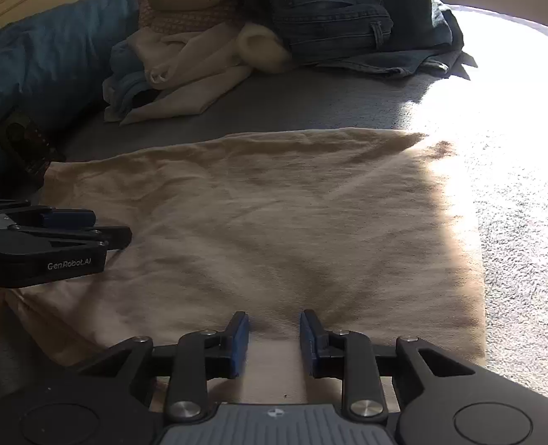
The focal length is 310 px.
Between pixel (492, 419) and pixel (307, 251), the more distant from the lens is pixel (307, 251).
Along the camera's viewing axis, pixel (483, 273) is 15 cm out.
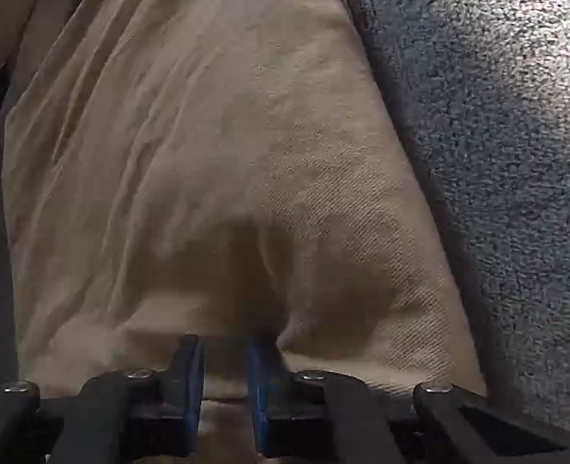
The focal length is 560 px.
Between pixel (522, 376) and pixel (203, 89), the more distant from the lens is pixel (203, 89).
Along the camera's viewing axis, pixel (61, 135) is 26 cm out.
